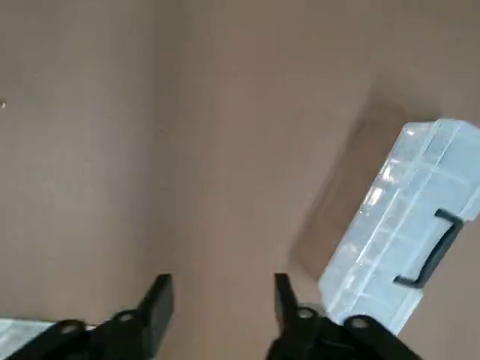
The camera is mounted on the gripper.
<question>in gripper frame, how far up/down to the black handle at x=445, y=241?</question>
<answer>Down by 0.068 m</answer>
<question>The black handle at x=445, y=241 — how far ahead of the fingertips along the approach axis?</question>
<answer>Around 0.272 m</answer>
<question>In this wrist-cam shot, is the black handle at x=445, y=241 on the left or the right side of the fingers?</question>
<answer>Right</answer>
